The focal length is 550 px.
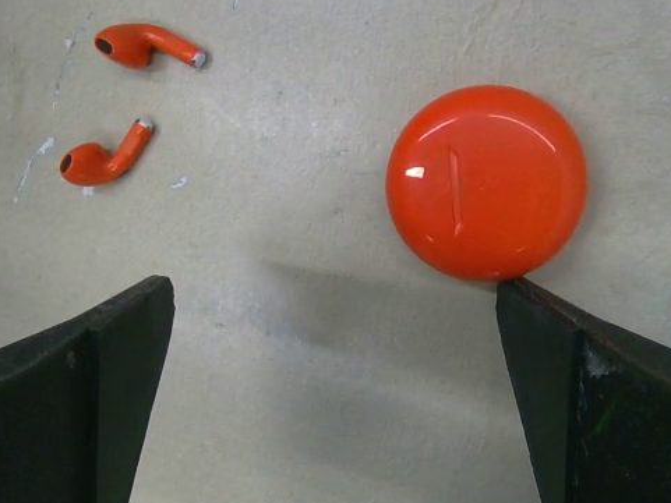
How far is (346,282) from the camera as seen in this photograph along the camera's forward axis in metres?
0.167

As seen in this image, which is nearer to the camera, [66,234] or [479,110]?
[479,110]

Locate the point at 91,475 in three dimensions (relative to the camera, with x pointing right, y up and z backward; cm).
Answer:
(-4.6, -4.2, -10.3)

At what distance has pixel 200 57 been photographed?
164 millimetres

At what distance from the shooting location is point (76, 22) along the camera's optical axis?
0.179 m

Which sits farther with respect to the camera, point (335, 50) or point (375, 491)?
point (375, 491)

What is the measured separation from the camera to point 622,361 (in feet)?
0.288

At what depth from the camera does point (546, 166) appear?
0.412 ft

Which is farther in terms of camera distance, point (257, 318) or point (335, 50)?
point (257, 318)

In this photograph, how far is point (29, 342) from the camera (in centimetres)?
9.9

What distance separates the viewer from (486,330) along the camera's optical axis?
0.515 feet

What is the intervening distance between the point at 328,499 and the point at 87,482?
3.95 inches

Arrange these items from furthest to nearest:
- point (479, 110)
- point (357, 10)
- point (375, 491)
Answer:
point (375, 491) > point (357, 10) > point (479, 110)

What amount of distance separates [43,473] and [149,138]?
117 mm

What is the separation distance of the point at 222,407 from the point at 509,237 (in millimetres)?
114

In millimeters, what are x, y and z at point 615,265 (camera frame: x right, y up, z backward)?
(74, -4, -143)

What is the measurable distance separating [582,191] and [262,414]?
0.397ft

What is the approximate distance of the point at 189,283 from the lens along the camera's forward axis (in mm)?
184

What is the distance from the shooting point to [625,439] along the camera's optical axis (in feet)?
0.278

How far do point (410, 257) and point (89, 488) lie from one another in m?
0.098

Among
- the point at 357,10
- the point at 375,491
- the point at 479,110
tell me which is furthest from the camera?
the point at 375,491

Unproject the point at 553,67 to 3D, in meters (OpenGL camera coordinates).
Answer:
(0.056, 0.048, -0.139)

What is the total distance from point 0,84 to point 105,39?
63 millimetres
